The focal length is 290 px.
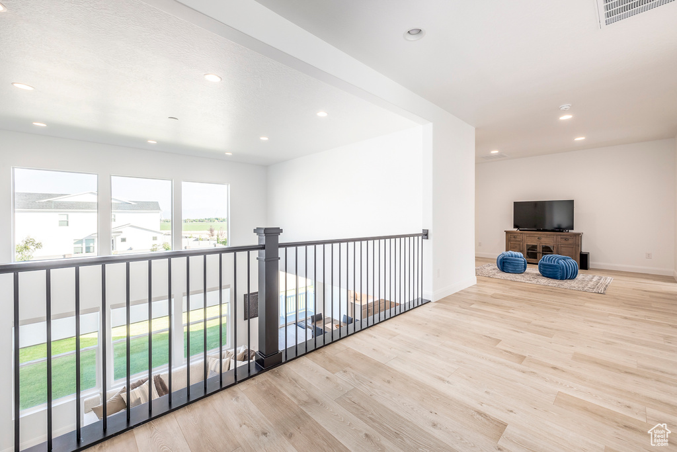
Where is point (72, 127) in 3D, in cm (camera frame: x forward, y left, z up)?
(424, 389, 144)

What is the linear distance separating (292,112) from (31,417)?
21.4 feet

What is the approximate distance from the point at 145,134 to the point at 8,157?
6.68 ft

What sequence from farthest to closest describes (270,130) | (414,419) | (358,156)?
(358,156) → (270,130) → (414,419)

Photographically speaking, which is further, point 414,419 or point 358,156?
point 358,156

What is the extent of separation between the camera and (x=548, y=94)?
328cm

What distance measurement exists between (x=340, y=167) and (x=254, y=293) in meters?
4.09

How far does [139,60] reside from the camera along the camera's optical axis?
244 cm

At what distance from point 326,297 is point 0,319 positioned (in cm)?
516

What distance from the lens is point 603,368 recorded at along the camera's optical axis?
2045 mm

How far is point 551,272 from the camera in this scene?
4.95 metres

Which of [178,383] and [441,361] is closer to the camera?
[441,361]

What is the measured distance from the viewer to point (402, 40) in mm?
2270

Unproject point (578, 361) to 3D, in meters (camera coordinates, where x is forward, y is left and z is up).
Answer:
(2.15, -1.77, -1.00)

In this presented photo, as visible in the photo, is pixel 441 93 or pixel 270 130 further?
pixel 270 130

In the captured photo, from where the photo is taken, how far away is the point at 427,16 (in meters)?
2.01

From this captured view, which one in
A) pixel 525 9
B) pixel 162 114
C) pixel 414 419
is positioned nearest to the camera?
pixel 414 419

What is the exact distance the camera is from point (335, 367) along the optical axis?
208 cm

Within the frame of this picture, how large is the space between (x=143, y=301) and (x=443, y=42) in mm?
6501

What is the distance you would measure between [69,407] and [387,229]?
6446mm

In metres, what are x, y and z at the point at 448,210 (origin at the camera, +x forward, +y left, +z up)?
(3.98, -1.51, 0.21)

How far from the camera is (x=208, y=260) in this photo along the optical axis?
6.50 metres

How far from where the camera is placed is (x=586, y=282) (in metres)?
4.70
